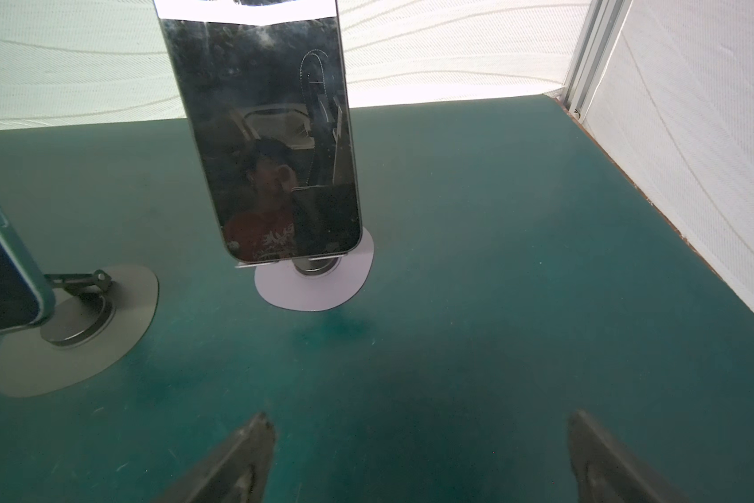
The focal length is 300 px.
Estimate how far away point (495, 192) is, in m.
0.277
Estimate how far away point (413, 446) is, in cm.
15.3
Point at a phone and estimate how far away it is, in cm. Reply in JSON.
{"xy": [256, 54], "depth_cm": 13.1}
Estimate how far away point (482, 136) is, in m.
0.336
